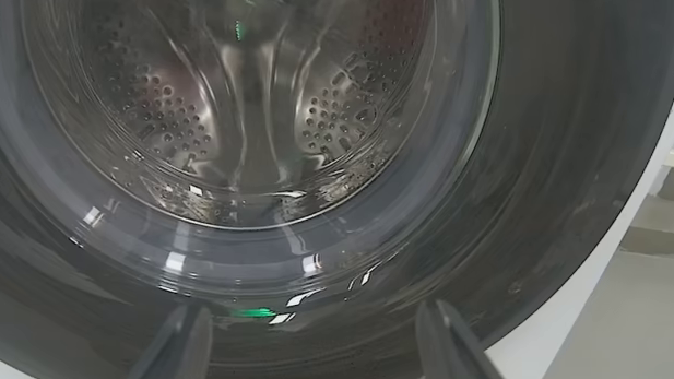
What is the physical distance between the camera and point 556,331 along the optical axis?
43.2cm

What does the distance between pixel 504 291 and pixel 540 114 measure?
4.67 inches

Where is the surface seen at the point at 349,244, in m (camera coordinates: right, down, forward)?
(0.009, 0.040, 0.379)

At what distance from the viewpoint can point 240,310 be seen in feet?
1.18

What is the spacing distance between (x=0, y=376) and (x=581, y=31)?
1.477 feet

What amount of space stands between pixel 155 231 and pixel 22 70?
0.426ft

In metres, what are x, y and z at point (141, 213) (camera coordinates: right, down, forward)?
(-0.135, 0.017, 0.361)

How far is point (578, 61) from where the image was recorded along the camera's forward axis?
29.7cm

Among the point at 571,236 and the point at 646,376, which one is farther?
the point at 646,376

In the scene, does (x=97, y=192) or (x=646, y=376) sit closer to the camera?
(x=97, y=192)

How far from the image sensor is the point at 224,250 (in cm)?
37.9

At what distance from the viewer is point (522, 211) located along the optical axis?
334 millimetres

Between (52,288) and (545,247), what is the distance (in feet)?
1.02

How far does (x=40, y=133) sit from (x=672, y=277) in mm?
1300

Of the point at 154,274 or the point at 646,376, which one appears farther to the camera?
the point at 646,376

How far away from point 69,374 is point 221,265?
0.12 metres

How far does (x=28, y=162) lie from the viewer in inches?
12.53

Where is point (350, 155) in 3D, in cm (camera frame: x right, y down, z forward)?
(0.9, -2.3, 37.2)

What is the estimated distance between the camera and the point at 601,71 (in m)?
0.30

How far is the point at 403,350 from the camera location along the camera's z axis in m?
0.37

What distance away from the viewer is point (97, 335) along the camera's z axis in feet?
1.08
